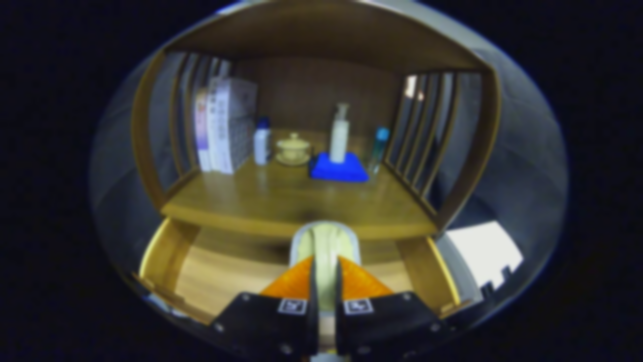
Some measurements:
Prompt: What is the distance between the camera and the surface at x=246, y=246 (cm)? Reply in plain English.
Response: 30.1 cm, roughly.

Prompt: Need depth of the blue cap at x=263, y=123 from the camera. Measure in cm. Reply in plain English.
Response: Close to 33.3 cm.

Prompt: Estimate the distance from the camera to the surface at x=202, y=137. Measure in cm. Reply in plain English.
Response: Approximately 27.8 cm.

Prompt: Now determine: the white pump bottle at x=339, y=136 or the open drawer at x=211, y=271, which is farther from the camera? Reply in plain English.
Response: the white pump bottle

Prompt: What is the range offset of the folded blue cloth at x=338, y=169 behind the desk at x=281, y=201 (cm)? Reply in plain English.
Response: That's about 10.2 cm.

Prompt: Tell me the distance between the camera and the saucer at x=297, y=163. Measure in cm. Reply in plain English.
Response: Somewhere near 39.3 cm.

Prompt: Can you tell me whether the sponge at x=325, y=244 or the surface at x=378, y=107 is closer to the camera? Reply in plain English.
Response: The sponge at x=325, y=244 is nearer the lens.

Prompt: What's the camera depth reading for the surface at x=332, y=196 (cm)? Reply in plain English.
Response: It's about 31.4 cm away.

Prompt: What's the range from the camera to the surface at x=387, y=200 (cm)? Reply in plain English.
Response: 32.4 cm.

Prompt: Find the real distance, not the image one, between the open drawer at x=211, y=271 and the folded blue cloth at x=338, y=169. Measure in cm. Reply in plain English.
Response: I get 38.3 cm.

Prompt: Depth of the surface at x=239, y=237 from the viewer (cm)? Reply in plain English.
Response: Estimated at 31.8 cm.

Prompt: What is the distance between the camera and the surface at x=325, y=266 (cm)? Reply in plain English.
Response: The depth is 12.0 cm.

